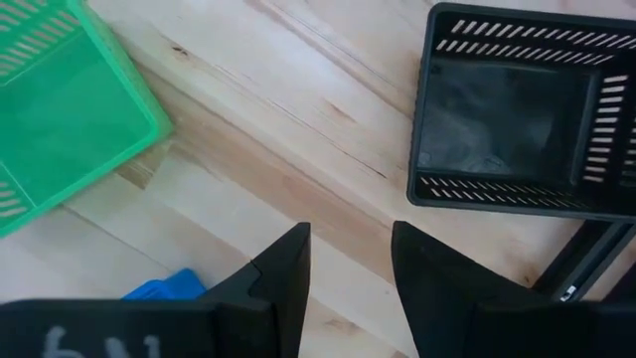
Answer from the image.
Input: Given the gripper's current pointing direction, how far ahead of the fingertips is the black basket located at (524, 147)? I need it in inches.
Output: It's 5.4 inches.
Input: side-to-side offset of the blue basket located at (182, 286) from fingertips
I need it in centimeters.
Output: About 11.1 centimeters left, I think.
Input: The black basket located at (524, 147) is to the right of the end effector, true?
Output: Yes
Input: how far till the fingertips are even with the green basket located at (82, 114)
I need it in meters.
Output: Approx. 0.136 meters.
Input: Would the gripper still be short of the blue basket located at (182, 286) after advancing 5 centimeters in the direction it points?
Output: Yes
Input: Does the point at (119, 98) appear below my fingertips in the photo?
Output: No.
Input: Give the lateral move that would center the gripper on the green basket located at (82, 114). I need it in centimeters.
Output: Looks like 18.3 centimeters left.
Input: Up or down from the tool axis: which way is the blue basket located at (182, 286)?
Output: Go down.
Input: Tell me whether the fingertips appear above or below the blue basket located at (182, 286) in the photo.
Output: In the photo, the fingertips are above the blue basket located at (182, 286).
